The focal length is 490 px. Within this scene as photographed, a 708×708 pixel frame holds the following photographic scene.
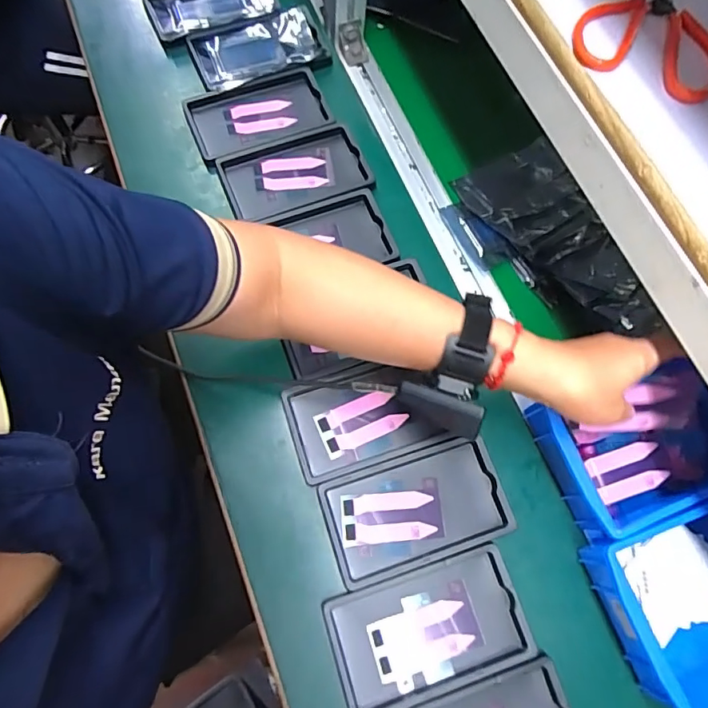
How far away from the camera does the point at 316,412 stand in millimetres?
465

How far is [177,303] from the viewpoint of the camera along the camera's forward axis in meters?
0.29

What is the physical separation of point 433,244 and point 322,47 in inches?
11.30

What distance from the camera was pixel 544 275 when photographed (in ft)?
1.74

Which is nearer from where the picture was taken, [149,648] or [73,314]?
[73,314]

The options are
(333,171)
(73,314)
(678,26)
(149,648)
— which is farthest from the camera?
(333,171)

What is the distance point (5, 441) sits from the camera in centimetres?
19.2

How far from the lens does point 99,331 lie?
0.26 metres

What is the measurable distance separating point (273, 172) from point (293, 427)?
291mm

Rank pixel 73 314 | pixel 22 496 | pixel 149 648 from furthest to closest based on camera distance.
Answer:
pixel 149 648, pixel 73 314, pixel 22 496

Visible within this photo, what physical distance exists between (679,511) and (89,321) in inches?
17.87

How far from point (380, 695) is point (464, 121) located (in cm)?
76.3

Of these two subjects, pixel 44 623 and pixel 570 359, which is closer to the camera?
pixel 44 623

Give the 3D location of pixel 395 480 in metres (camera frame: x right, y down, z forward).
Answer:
(0.038, 0.116, 0.450)

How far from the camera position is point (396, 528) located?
0.44 m

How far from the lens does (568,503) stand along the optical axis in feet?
1.46

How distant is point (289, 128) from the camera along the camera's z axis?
572mm

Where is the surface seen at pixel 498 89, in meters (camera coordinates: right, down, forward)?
(0.211, -0.388, 0.717)

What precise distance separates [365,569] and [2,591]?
274 mm

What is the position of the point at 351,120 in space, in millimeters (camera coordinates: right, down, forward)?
(-3, -281, 588)

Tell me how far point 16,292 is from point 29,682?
0.525ft

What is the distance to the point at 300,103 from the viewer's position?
586 millimetres
